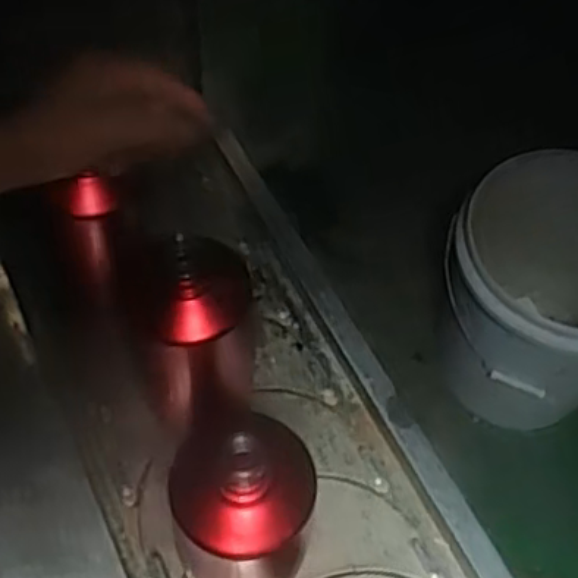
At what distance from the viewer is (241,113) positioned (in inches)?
39.57

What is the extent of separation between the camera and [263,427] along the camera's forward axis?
49.8 centimetres

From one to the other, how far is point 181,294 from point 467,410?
1.001 meters

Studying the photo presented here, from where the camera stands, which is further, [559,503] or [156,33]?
[559,503]

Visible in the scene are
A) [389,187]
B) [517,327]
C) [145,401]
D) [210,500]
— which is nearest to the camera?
[210,500]

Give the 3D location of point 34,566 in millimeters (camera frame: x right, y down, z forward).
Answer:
(-171, 186, 597)

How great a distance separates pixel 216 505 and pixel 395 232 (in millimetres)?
1079

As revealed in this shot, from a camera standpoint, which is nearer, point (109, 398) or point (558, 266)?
point (109, 398)

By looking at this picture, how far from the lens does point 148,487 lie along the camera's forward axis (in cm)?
63.8

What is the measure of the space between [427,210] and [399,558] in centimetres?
90.9

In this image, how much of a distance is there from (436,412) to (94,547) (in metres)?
0.920

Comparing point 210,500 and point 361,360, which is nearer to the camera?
point 210,500

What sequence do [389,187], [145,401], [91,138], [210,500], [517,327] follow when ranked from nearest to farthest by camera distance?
[210,500] → [91,138] → [145,401] → [517,327] → [389,187]

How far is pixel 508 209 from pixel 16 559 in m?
0.884

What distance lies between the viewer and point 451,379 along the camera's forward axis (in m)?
1.441

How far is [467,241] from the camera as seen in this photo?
3.783 feet

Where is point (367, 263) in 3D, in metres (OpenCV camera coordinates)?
(0.138, -0.046, 1.508)

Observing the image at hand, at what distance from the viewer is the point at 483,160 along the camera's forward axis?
1360mm

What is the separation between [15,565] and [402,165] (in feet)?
3.209

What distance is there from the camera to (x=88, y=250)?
72.3 centimetres

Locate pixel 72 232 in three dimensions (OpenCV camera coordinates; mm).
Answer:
(-178, -47, 710)

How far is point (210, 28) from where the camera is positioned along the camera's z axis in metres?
0.868

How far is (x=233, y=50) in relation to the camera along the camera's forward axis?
903 millimetres
